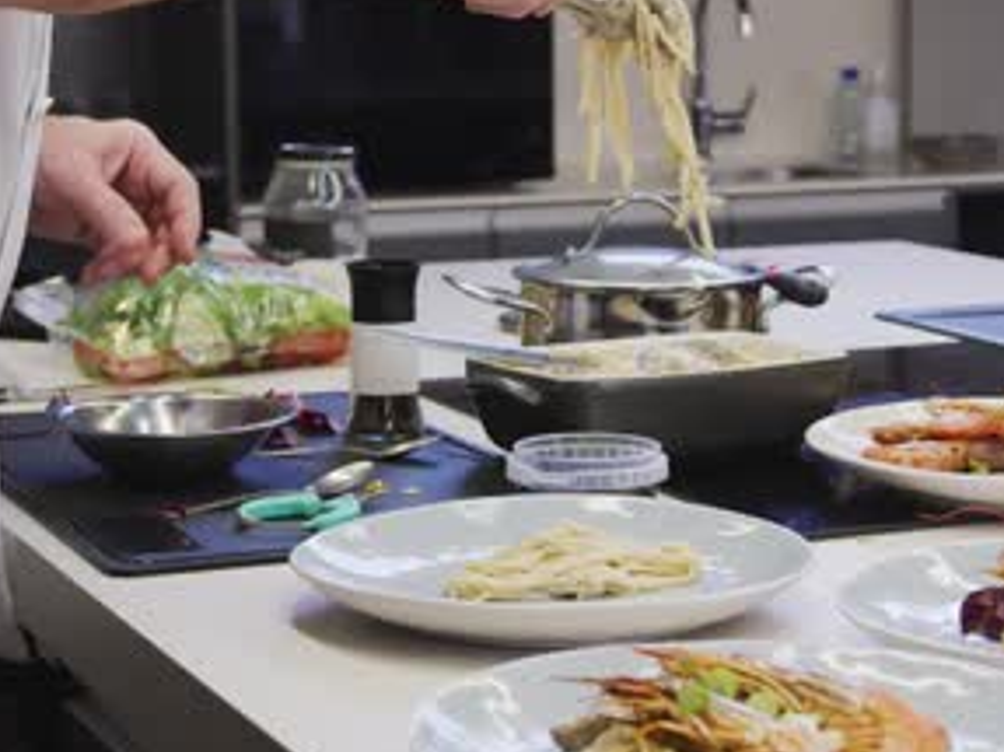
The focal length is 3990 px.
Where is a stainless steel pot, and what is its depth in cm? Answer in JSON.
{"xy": [645, 288], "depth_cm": 270.5}
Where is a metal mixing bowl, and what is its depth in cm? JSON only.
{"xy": [173, 435], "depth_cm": 235.2}
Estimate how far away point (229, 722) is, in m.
1.926
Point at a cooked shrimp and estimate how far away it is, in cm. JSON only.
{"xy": [837, 711], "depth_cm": 176.6}
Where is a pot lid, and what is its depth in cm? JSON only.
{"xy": [638, 271], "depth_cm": 277.4}
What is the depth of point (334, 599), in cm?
203.6
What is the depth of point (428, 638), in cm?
203.0
